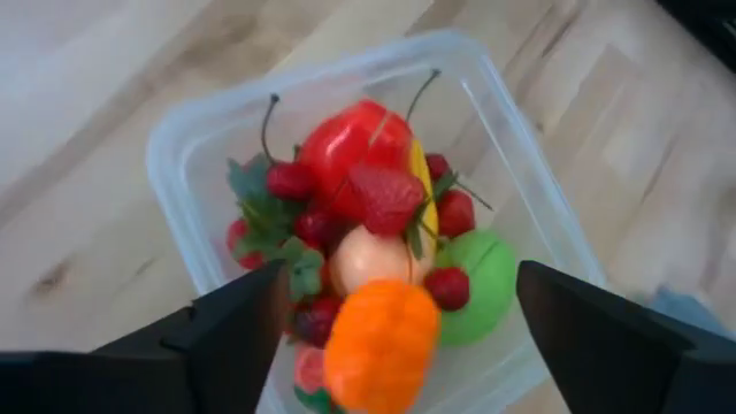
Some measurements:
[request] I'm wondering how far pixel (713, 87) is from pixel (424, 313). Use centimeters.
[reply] 39
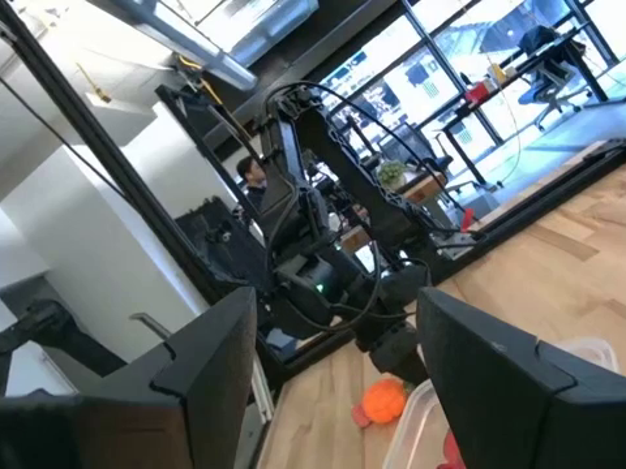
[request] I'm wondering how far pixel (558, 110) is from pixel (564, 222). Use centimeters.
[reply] 395
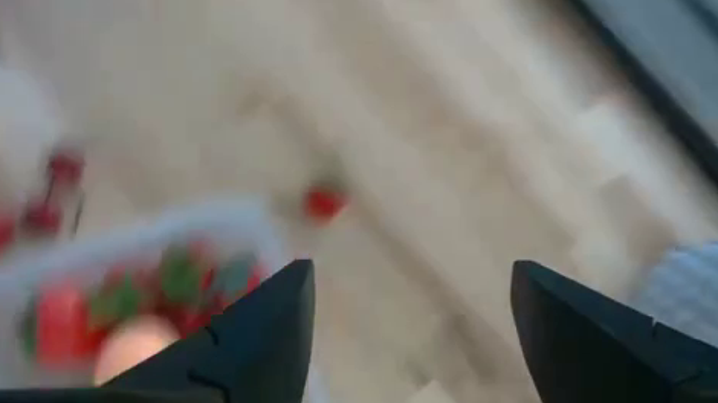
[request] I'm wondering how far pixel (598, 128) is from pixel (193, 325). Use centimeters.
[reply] 33
